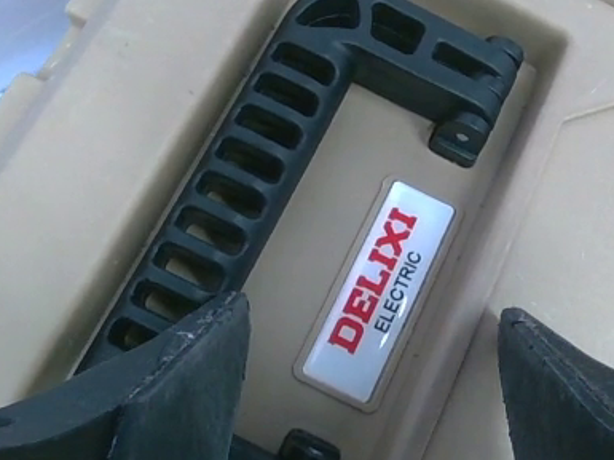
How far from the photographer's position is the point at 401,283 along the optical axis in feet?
0.52

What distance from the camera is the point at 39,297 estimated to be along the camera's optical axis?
14.1cm

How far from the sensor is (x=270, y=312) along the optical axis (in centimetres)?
15.5

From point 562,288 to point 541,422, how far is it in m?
0.06

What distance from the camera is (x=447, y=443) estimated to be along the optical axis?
0.473 ft

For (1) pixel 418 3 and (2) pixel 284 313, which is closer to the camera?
(2) pixel 284 313

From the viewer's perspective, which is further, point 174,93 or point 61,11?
point 61,11

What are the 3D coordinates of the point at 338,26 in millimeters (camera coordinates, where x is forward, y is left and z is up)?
(167, -9, 54)

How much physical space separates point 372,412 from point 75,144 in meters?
0.10

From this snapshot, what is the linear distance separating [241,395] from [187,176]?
0.181 feet

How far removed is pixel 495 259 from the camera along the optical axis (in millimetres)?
154

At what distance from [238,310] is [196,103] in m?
0.05

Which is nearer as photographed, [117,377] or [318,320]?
[117,377]

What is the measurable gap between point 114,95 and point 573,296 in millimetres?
124

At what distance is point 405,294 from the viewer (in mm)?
158

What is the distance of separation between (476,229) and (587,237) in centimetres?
2.9

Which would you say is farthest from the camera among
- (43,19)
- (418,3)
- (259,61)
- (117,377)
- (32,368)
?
(43,19)

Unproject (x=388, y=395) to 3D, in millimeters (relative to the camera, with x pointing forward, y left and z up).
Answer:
(152, -20, -41)

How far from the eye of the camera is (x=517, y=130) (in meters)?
0.17

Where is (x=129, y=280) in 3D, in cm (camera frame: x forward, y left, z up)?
(14.2, 3.9, -1.1)

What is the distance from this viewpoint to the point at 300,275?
15.8cm

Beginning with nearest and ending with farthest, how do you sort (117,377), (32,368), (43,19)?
(117,377) < (32,368) < (43,19)

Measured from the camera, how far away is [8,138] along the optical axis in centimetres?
15.2
